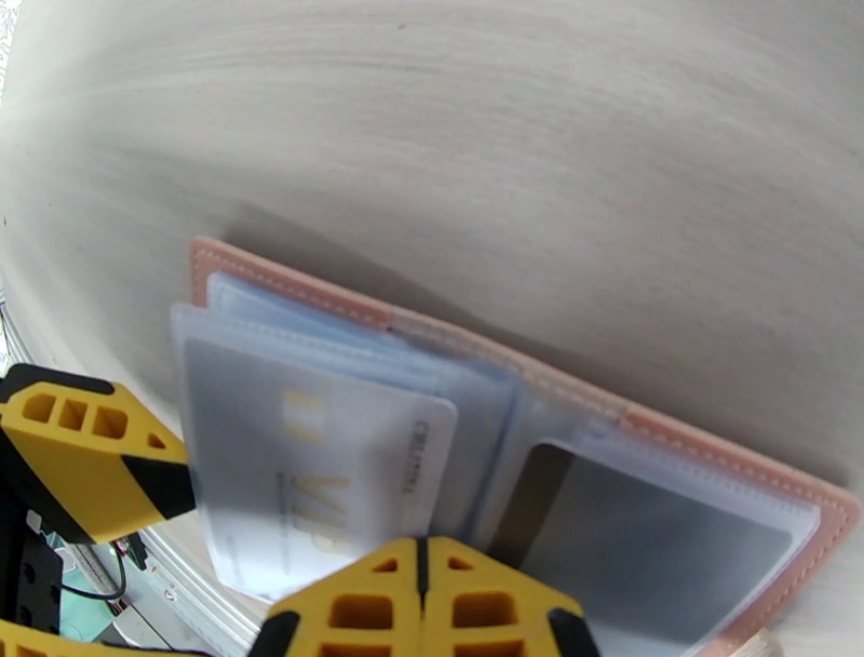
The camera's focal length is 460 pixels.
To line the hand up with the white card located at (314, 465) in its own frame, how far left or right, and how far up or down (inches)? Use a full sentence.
The sideways and vertical offset from the gripper's axis to the white card located at (314, 465) is 1 in left and 1 in up.
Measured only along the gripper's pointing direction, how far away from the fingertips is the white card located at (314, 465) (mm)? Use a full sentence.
The fingertips would draw even with the white card located at (314, 465) after a forward move of 6 mm.
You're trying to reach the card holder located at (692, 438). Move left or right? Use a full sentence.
The card holder located at (692, 438) is positioned to the gripper's right.
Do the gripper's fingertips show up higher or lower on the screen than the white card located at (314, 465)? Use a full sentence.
In the picture, the gripper's fingertips appear lower than the white card located at (314, 465).
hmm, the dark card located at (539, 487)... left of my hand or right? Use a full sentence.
Compared with the jaws, the dark card located at (539, 487) is off to the right.
